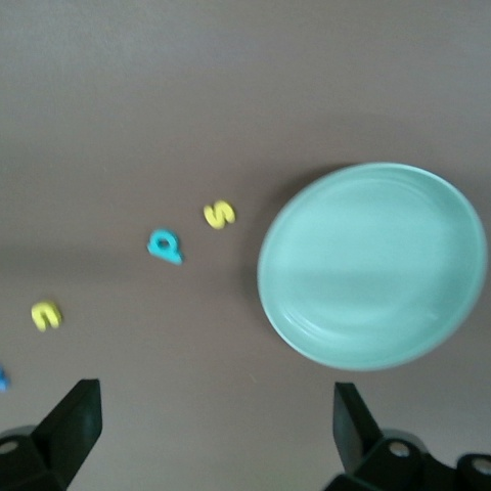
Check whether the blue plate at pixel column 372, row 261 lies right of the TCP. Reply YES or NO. YES
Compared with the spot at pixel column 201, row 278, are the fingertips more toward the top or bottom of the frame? bottom
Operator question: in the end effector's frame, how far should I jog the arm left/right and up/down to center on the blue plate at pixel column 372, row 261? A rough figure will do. right: 13 centimetres; up: 2 centimetres
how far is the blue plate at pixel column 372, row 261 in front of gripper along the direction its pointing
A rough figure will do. 21 centimetres
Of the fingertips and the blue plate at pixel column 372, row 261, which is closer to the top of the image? the blue plate at pixel column 372, row 261
